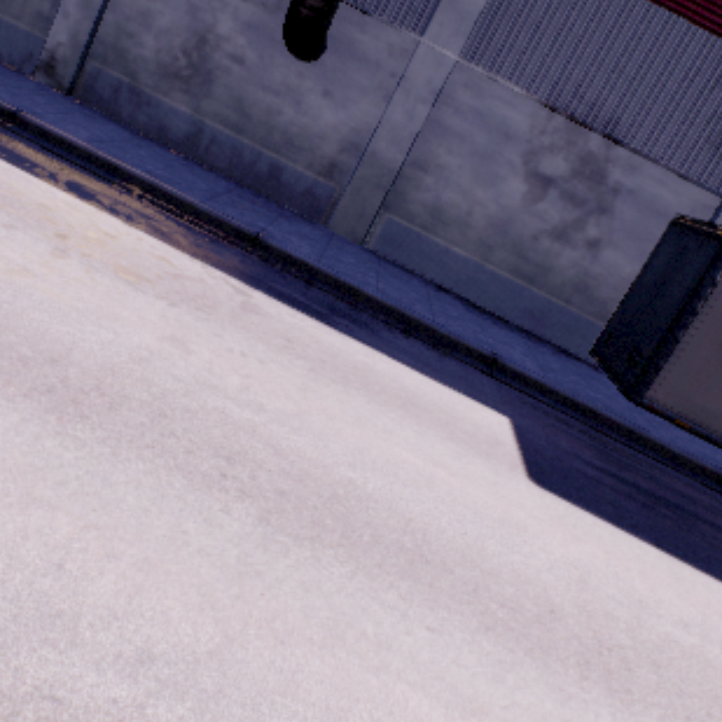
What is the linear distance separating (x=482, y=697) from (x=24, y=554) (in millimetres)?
3238

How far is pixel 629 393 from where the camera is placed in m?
11.5

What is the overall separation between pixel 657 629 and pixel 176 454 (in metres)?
5.13

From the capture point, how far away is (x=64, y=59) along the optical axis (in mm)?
16994

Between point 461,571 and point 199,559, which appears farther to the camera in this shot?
point 461,571

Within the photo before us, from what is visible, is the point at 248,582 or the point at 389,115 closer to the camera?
the point at 248,582

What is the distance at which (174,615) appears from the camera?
467cm

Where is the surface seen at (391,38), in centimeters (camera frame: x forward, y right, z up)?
(1679, 68, 755)

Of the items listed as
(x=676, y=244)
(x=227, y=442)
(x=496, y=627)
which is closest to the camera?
(x=496, y=627)

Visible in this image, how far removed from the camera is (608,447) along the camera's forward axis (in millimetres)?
13459

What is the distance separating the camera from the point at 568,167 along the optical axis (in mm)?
17540

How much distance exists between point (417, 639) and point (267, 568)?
122 centimetres

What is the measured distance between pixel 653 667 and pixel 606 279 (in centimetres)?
1258

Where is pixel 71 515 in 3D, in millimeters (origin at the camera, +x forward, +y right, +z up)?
(4968, -1921, -993)

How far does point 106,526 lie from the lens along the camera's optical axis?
199 inches

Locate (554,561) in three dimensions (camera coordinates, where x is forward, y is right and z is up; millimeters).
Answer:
(8116, 1987, -2035)

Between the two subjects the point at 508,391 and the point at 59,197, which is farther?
the point at 508,391

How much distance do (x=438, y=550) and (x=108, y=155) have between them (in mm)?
10176

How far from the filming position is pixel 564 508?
31.7ft

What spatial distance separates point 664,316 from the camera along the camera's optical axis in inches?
454

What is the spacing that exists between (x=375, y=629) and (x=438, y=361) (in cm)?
785

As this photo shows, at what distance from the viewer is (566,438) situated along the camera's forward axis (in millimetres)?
12659

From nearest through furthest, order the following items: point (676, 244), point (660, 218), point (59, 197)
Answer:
point (59, 197) → point (676, 244) → point (660, 218)
